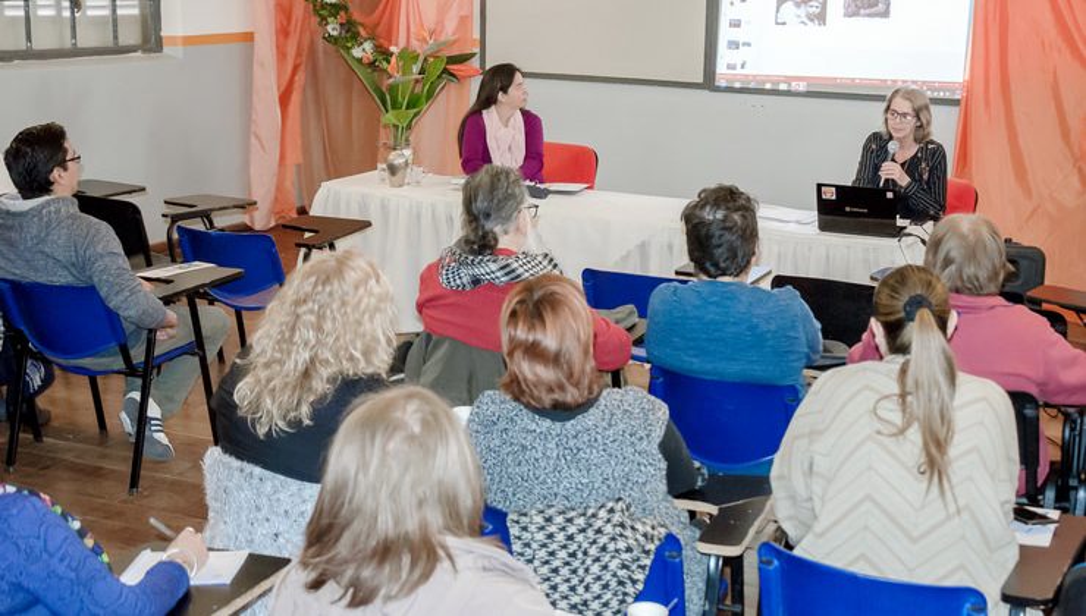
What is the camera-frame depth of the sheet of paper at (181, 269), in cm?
447.3
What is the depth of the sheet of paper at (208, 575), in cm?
214.0
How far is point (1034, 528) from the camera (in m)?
2.35
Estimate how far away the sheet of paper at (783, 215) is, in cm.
519.5
